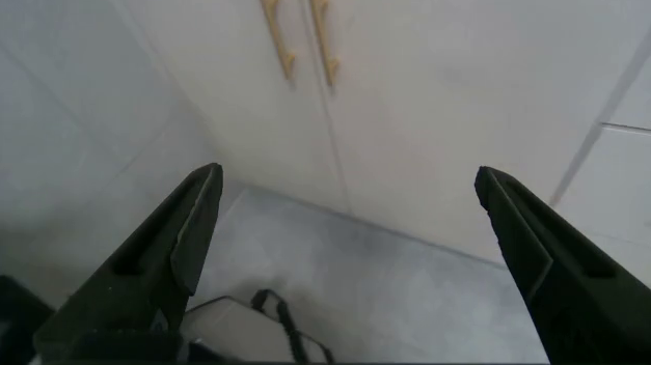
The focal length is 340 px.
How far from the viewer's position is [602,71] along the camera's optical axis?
38.4cm

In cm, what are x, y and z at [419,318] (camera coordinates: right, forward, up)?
(23.0, 81.9, -33.3)

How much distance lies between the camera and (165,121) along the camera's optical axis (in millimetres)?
802

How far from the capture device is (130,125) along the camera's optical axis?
73.6 centimetres

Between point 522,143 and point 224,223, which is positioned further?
point 224,223

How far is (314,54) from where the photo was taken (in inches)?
21.28

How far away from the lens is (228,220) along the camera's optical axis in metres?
1.099

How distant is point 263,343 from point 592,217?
654 millimetres

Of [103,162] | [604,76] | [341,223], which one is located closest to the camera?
[604,76]

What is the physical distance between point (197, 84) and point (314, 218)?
50.1 centimetres

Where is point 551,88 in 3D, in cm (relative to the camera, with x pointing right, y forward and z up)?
(29.0, 42.7, 12.0)

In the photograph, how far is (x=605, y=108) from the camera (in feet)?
1.374

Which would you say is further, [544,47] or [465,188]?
[465,188]

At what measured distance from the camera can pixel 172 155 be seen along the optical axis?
85.2cm

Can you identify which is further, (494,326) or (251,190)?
(251,190)

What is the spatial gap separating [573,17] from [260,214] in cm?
91.7

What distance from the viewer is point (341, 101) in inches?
23.71

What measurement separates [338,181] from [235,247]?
430mm

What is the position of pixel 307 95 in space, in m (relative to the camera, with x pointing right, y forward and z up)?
(-0.033, 0.624, 0.160)

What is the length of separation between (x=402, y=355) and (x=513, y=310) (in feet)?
0.920

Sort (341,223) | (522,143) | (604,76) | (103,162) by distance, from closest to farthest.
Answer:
(604,76)
(522,143)
(103,162)
(341,223)

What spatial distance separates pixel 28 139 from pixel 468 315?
974 millimetres

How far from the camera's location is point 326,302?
0.892 m
